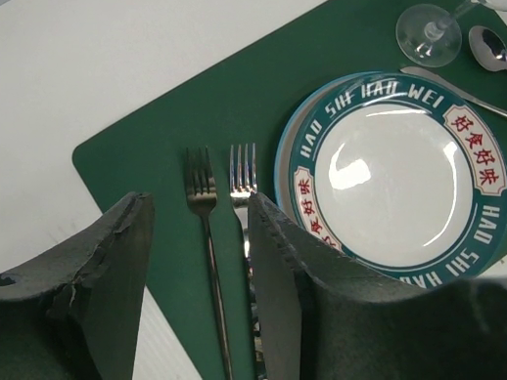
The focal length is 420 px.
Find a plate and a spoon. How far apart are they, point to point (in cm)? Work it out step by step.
Plate: at (396, 190), depth ≈ 38.0 cm
Spoon: at (488, 48), depth ≈ 40.6 cm
Gap in the image plane ≈ 18.1 cm
Depth gap = 40.6 - 38.0 = 2.6 cm
Total distance = √(gap in the image plane² + depth gap²) = √(18.1² + 2.6²) = 18.3 cm
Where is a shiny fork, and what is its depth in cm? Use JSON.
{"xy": [241, 167], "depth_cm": 38.8}
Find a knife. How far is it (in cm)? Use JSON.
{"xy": [414, 71], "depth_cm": 40.8}
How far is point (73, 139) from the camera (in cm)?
38.9
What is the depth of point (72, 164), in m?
0.385
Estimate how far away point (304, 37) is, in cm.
41.3
